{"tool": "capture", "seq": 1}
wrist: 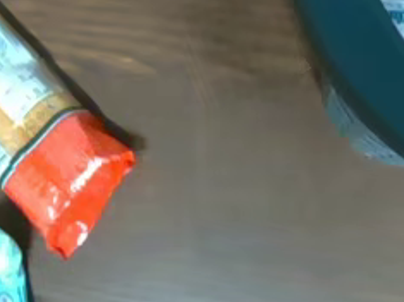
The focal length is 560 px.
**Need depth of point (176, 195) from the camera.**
approximately 40.6 cm

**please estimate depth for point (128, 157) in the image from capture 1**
approximately 38.1 cm

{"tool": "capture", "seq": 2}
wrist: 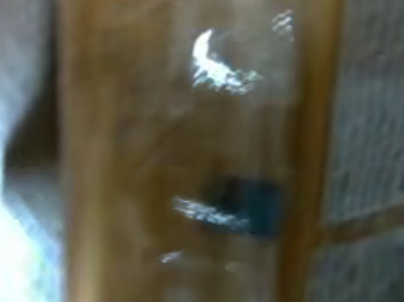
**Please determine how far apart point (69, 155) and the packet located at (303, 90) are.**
approximately 5.8 cm

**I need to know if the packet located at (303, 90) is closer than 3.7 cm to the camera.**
no

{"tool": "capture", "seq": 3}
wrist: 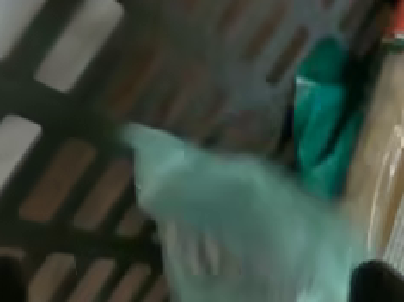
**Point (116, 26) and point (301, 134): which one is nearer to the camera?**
point (116, 26)

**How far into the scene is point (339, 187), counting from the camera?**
approximately 19.0 cm

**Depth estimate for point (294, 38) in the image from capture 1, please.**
approximately 41.6 cm

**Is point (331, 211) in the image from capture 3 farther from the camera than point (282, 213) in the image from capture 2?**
yes

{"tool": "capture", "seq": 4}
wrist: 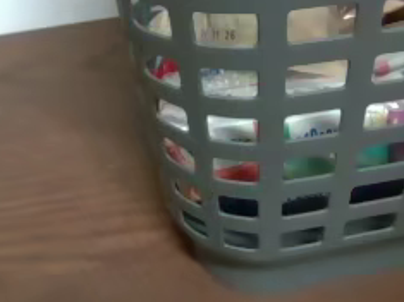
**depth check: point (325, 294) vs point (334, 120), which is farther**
point (325, 294)

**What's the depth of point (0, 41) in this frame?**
approximately 57.2 cm

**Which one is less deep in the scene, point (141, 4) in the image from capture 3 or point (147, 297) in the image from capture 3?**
point (141, 4) in the image from capture 3

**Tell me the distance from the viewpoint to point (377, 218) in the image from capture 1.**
approximately 39.8 cm

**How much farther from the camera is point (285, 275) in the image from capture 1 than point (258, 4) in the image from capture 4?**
21.6 cm

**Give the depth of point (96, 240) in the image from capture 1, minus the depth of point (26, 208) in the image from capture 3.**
25.1 cm

